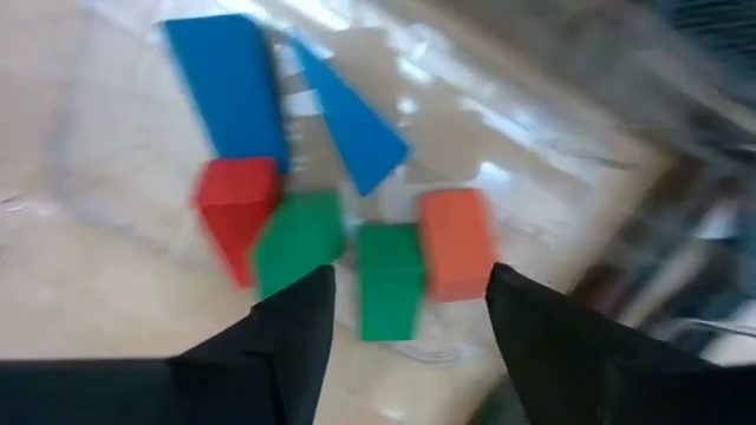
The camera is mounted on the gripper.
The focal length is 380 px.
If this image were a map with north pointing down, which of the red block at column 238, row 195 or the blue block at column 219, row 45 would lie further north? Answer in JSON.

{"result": "the red block"}

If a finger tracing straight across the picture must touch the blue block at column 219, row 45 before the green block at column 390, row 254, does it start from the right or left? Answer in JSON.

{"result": "left"}

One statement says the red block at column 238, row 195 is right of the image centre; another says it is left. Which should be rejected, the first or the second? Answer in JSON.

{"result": "the first"}

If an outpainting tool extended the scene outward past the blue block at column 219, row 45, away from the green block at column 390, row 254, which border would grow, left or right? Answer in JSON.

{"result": "left"}

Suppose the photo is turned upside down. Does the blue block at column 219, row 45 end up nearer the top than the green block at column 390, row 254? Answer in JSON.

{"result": "no"}

